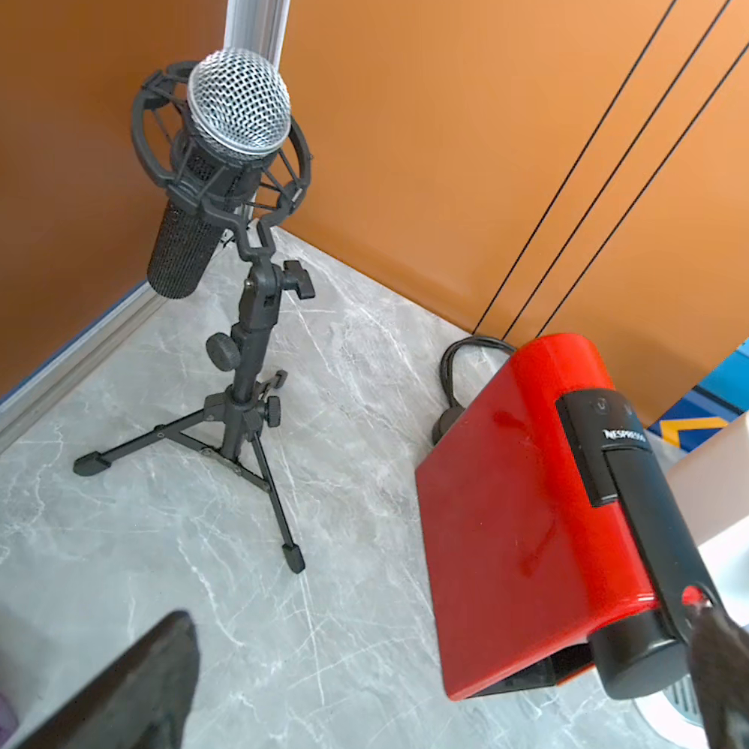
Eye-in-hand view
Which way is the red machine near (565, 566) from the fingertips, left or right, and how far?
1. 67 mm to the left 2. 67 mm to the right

2.

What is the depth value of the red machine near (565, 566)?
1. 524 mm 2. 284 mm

2.

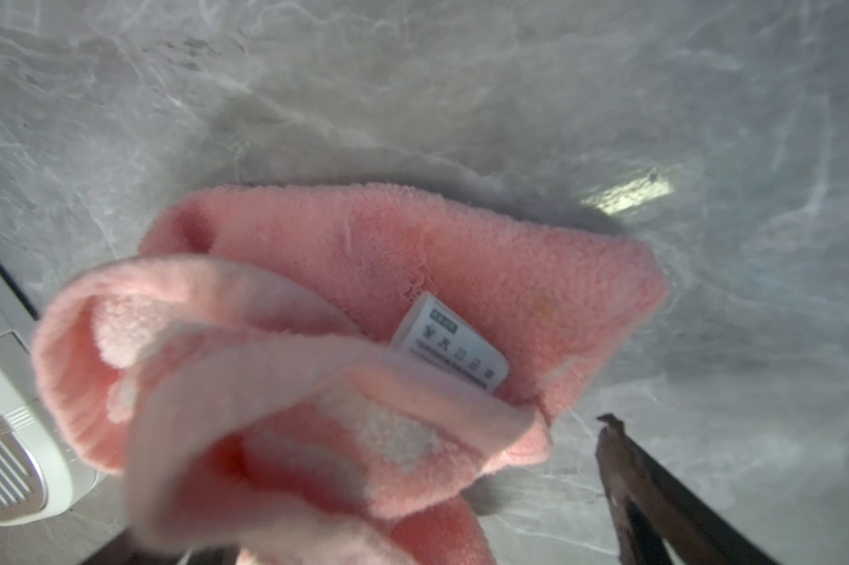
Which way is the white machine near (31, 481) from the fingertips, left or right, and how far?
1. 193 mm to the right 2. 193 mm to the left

2.

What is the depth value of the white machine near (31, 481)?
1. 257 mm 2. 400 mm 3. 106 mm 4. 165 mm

4.

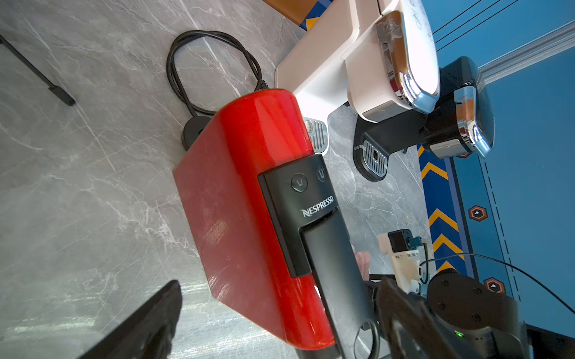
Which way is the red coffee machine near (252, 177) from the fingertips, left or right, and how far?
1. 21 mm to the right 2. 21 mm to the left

2.

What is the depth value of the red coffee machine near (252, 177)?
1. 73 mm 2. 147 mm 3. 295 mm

2.

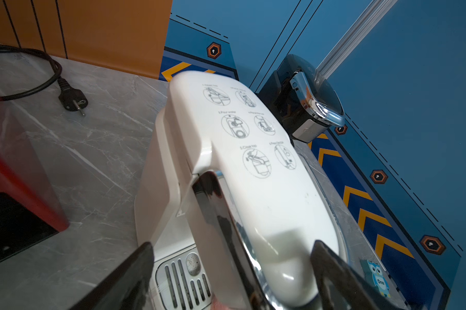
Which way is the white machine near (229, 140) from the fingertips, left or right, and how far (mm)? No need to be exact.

3 mm to the left

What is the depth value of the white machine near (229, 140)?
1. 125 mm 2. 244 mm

1.

